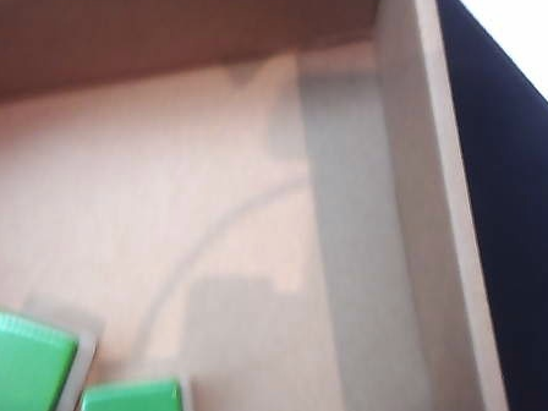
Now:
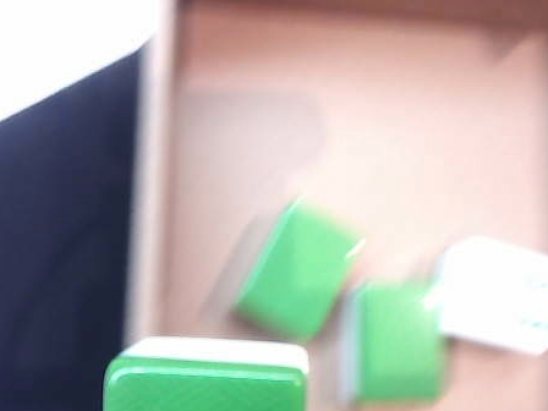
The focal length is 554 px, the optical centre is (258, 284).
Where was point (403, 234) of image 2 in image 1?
[152, 313]
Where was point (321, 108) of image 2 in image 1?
[48, 192]
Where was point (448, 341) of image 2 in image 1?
out of view
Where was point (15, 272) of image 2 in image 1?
out of view
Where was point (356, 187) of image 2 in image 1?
[95, 271]
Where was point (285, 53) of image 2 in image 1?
[5, 142]
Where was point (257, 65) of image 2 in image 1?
out of view
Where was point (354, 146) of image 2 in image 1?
[88, 226]
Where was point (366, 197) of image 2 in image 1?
[107, 279]
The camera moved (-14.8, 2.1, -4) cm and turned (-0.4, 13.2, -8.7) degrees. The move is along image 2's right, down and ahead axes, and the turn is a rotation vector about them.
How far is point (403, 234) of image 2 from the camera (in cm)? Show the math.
In image 1: (152, 313)
Lens distortion: small
Corrected for the turn = (152, 313) rotated by (0.4, -13.2, 8.7) degrees = (8, 283)
Shift in x = 8 − 403 = -395 px
Pixels from centre = 8 − 258 = -250 px
Depth = (focal length × move right − pixels from centre × move ahead) / shift = (554 × (-14.8) − (-250) × (-4)) / (-395) = (-8199.2 − 1000) / (-395) = -9199.2 / (-395) = 23.3 cm
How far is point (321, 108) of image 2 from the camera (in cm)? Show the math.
In image 1: (48, 192)
Lens distortion: small
Corrected for the turn = (48, 192) rotated by (0.4, -13.2, 8.7) degrees = (-95, 131)
Shift in x = -95 − 321 = -416 px
Pixels from centre = -95 − 258 = -353 px
Depth = (focal length × move right − pixels from centre × move ahead) / shift = (554 × (-14.8) − (-353) × (-4)) / (-416) = (-8199.2 − 1412) / (-416) = -9611.2 / (-416) = 23.1 cm
